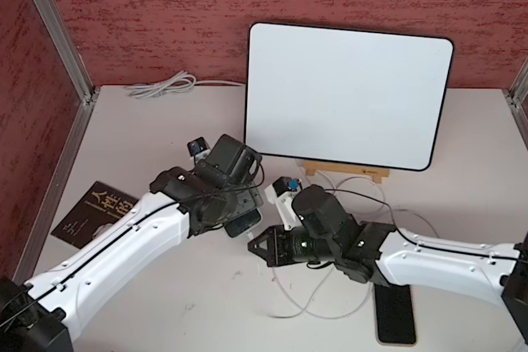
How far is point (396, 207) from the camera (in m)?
1.008
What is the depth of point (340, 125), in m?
0.969
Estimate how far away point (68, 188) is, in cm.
103.9
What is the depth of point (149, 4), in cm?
106.4
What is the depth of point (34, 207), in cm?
103.1
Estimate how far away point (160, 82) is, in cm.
120.9
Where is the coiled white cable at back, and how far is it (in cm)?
(139, 90), 119.3 cm
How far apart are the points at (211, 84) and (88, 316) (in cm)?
85.8
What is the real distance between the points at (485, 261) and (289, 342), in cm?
45.5
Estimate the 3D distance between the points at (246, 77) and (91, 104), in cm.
51.9
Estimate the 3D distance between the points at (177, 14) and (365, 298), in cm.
76.1
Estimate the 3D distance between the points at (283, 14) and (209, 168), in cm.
56.8
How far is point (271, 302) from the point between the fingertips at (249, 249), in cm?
13.3
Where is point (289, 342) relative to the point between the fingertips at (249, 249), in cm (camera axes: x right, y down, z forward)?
7.2, 17.2, 0.7
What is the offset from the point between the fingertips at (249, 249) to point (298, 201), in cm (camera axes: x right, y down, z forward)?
8.3, -10.8, -13.5
